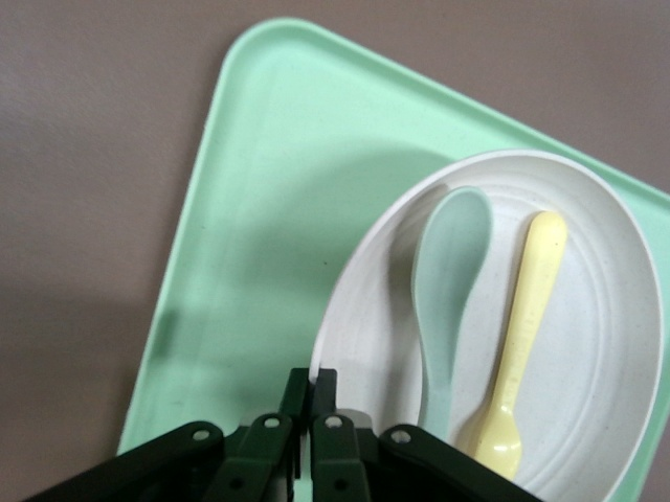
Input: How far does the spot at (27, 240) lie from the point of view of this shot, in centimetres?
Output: The spot at (27, 240) sits about 17.3 cm away.
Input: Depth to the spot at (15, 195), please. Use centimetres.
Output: The depth is 16.9 cm.
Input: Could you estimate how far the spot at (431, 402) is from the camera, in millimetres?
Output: The depth is 177 mm.
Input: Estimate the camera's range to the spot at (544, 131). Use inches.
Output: Looks like 9.7 in.
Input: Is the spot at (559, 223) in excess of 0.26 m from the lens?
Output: no
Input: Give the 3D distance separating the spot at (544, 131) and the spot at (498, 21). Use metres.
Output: I'd say 0.069 m.
